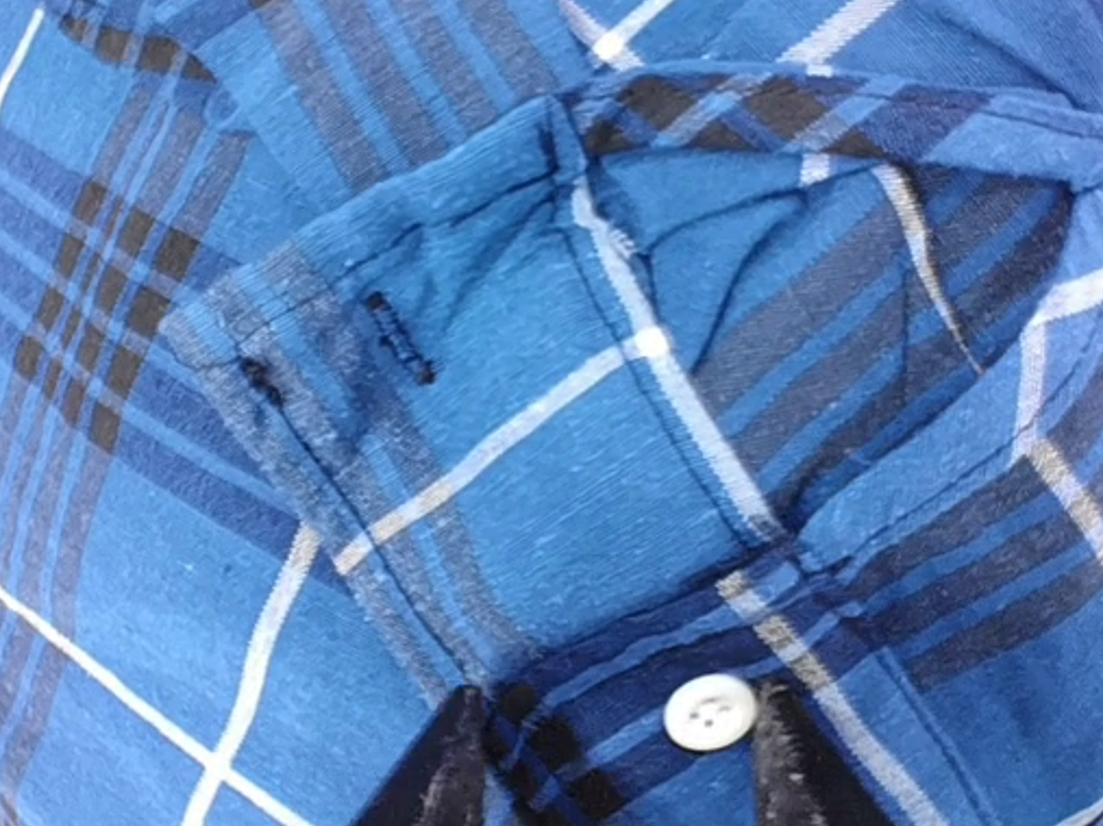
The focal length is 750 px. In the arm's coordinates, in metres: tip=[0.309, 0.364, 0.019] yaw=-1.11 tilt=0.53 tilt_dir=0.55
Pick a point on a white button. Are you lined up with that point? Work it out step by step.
White button: pixel (708, 711)
Going straight down, the gripper lands at: (620, 718)
Offset right in the image ~ 0.011 m
Offset up in the image ~ 0.005 m
Image right, in the arm's axes = (cos(yaw), sin(yaw)) = (cos(-1.11), sin(-1.11)) = (0.445, -0.896)
Image up, in the arm's axes = (-sin(yaw), cos(yaw)) = (0.896, 0.445)
Move = offset right * image right + offset up * image up = 0.011 * (0.445, -0.896) + 0.005 * (0.896, 0.445) = (0.009, -0.008) m
Target = tip + move = (0.309, 0.364) + (0.009, -0.008) = (0.318, 0.356) m
Distance to move = sqrt(0.009**2 + (-0.008)**2) = 0.012 m
Lined up (within 0.02 m)? 0.012 < 0.02, so yes
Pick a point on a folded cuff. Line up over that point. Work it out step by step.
Folded cuff: pixel (660, 359)
Going straight down, the gripper lands at: (620, 718)
Offset right in the image ~ 0.006 m
Offset up in the image ~ 0.050 m
Image right, in the arm's axes = (cos(yaw), sin(yaw)) = (cos(-1.11), sin(-1.11)) = (0.445, -0.896)
Image up, in the arm's axes = (-sin(yaw), cos(yaw)) = (0.896, 0.445)
Move = offset right * image right + offset up * image up = 0.006 * (0.445, -0.896) + 0.050 * (0.896, 0.445) = (0.047, 0.017) m
Target = tip + move = (0.309, 0.364) + (0.047, 0.017) = (0.356, 0.381) m
Distance to move = sqrt(0.047**2 + 0.017**2) = 0.050 m
Lined up already (within 0.02 m)? 0.050 >= 0.02, so no
